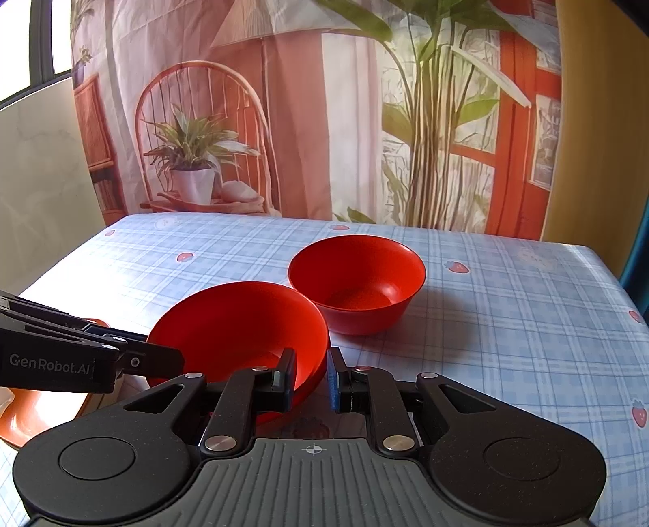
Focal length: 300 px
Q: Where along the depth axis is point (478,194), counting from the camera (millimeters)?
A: It's roughly 434 millimeters from the lens.
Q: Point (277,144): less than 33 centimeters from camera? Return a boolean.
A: False
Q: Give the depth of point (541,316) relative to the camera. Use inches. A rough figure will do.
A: Estimated at 10 inches.
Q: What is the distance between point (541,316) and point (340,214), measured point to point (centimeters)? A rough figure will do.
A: Roughly 41 centimeters in a straight line.
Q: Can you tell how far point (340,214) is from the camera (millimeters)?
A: 581 millimeters or so.
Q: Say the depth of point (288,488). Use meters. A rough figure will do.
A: It's about 0.04 meters away.
